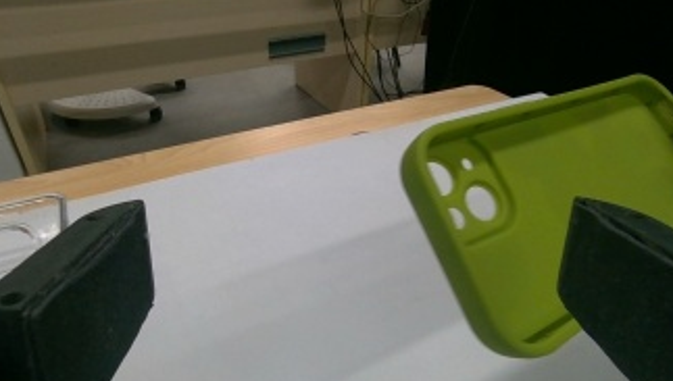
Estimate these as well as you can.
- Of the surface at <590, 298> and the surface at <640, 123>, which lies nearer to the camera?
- The surface at <590, 298>.
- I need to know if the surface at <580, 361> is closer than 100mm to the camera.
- No.
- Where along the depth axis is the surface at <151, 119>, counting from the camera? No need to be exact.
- Approximately 1863mm.
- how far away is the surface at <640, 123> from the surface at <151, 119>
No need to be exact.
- Approximately 1913mm.
